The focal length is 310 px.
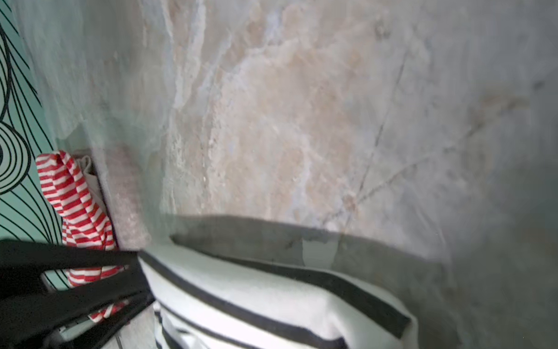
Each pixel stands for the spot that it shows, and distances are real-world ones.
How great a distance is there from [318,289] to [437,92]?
6.0cm

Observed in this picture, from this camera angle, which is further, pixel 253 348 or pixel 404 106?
pixel 253 348

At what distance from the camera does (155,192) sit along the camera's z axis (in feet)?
0.760

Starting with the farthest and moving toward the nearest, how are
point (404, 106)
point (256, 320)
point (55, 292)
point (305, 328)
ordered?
point (55, 292)
point (256, 320)
point (305, 328)
point (404, 106)

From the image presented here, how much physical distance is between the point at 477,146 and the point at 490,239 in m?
0.019

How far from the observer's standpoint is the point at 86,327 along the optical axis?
0.765 feet

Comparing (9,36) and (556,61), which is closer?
(556,61)

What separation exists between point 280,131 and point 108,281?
0.154 metres

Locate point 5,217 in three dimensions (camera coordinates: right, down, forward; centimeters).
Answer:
(-39.2, 6.6, 56.3)

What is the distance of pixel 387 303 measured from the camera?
7.7cm

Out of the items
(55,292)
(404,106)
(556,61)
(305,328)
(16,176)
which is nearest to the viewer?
(556,61)

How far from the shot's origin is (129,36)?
0.204m

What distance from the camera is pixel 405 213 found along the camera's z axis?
74 millimetres

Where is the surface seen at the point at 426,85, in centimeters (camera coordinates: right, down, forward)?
(3.3, -1.8, 6.5)

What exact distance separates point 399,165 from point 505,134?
0.082 feet

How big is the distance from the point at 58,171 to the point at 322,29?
32.8 cm

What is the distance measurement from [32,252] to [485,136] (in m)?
0.231

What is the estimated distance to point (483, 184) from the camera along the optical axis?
5.8 cm

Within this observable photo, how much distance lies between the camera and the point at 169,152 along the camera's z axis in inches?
7.71

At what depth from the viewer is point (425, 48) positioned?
0.064 metres

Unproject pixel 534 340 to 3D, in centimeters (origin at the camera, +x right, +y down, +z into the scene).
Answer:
(5.3, 3.3, 5.3)

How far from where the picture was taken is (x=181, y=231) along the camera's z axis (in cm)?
20.8
